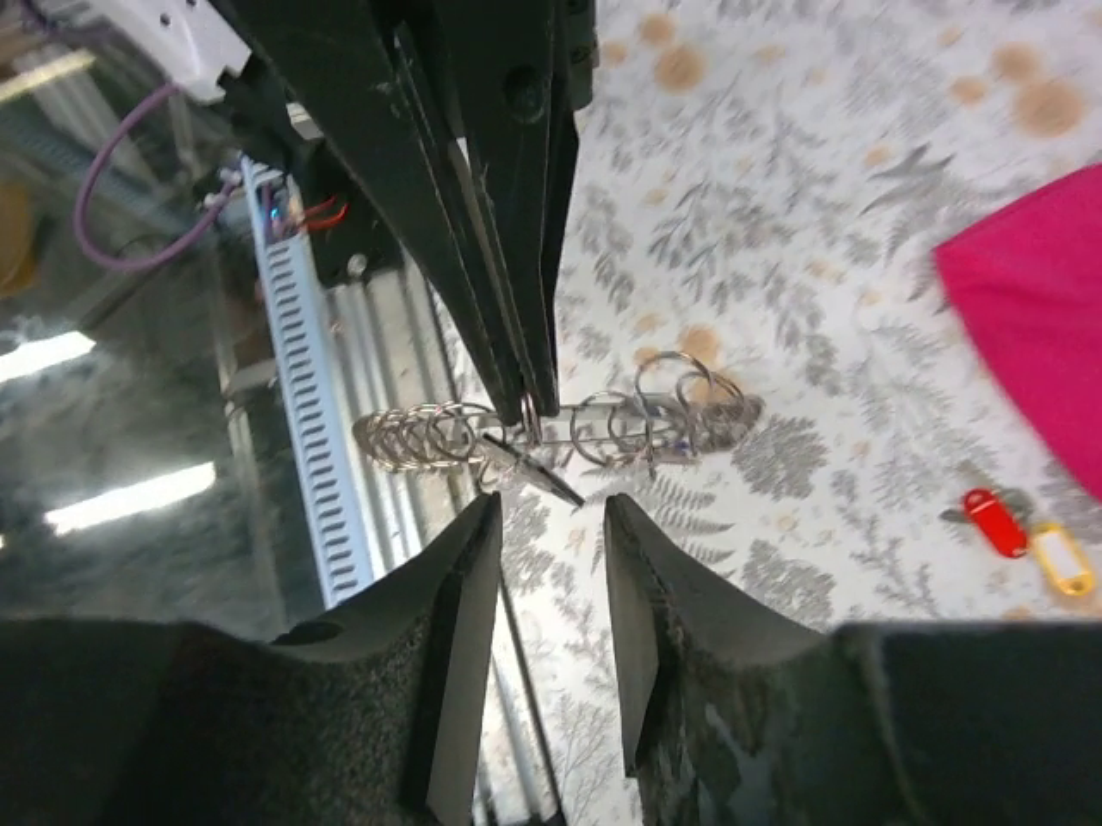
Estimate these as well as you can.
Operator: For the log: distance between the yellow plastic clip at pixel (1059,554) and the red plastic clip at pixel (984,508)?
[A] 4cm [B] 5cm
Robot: B
